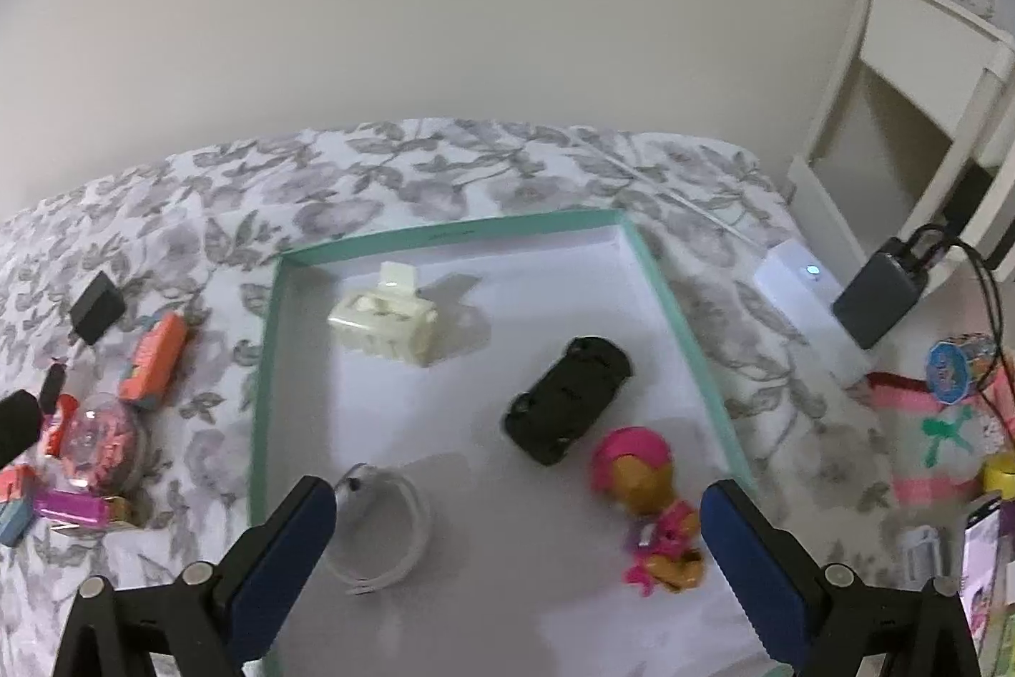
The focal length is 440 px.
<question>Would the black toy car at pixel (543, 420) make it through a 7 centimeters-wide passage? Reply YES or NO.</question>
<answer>YES.</answer>
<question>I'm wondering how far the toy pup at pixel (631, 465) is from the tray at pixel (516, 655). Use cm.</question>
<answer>That's roughly 10.4 centimeters.</answer>
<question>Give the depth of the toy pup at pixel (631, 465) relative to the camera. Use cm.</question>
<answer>Approximately 18.1 centimeters.</answer>
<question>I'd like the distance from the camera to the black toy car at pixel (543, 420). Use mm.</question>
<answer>The camera is 204 millimeters from the black toy car at pixel (543, 420).</answer>
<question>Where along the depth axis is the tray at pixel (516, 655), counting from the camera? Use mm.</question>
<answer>Its depth is about 167 millimeters.</answer>
